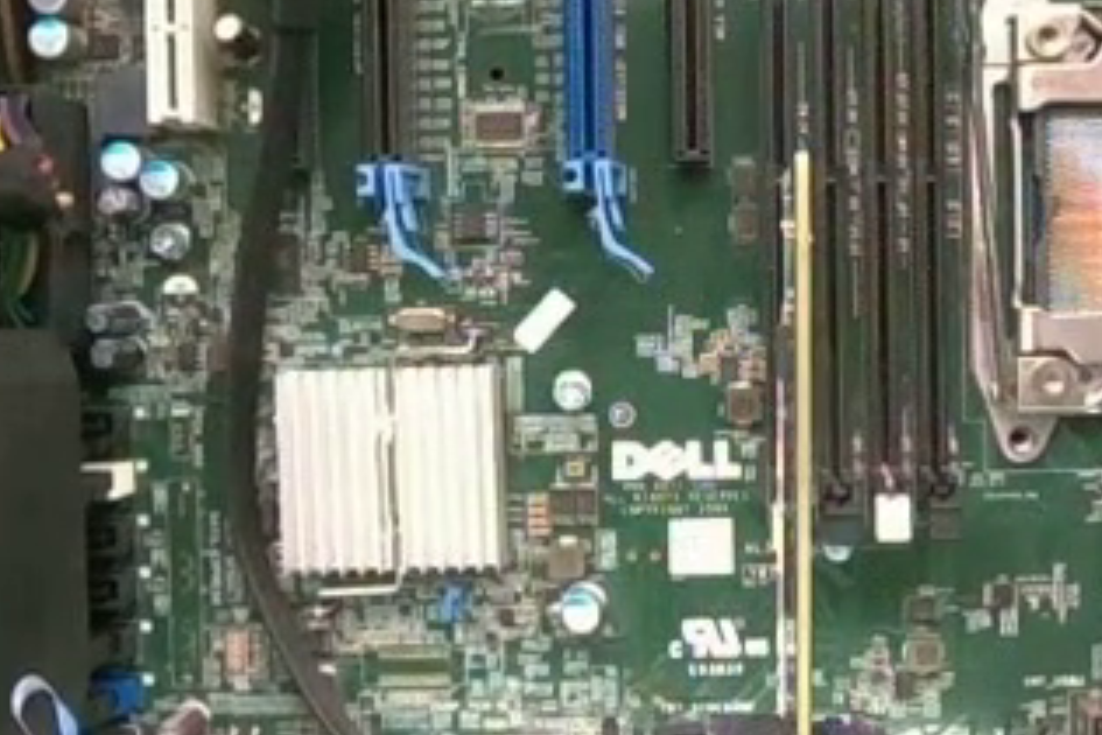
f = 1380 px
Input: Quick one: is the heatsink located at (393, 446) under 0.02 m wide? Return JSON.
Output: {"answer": false}
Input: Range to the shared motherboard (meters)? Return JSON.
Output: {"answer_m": 0.284}
